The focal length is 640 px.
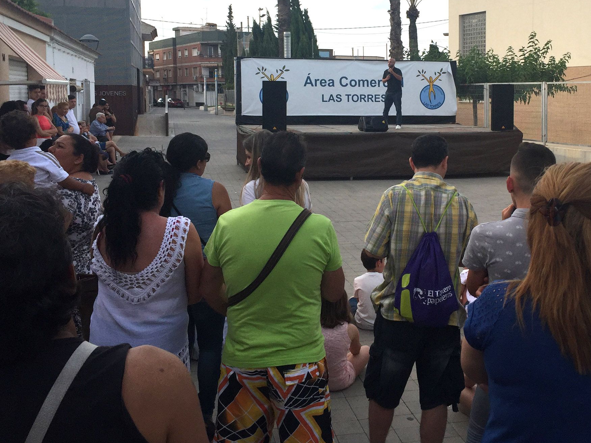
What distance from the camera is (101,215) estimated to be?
10.7 feet

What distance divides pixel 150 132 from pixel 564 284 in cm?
2946

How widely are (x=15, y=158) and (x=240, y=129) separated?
11.0 meters

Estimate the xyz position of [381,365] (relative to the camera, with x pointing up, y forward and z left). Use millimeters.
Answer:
(-707, 3149, -422)

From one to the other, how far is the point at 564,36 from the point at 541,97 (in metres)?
12.9

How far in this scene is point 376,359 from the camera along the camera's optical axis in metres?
3.19

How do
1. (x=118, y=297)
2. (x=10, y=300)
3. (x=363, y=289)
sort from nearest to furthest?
(x=10, y=300) < (x=118, y=297) < (x=363, y=289)

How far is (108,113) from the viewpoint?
19517mm

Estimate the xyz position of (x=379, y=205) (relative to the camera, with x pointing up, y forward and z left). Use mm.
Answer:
(80, 3173, -418)

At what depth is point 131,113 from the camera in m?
27.0

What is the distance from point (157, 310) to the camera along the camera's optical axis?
9.18 feet

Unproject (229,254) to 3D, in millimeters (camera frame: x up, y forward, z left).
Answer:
(-132, 2551, 263)

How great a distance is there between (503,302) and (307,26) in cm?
5346

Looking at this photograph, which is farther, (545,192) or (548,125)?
(548,125)

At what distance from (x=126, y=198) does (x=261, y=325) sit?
801 mm

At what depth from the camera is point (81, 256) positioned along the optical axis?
3933mm

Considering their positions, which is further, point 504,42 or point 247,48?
point 247,48

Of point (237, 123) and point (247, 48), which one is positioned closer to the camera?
point (237, 123)

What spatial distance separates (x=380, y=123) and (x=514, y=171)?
11246 mm

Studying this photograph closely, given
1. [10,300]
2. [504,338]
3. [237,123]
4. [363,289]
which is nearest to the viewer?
[10,300]

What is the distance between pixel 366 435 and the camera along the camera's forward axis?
3.70 meters

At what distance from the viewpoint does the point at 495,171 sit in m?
14.7

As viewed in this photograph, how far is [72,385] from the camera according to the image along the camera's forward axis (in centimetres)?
135
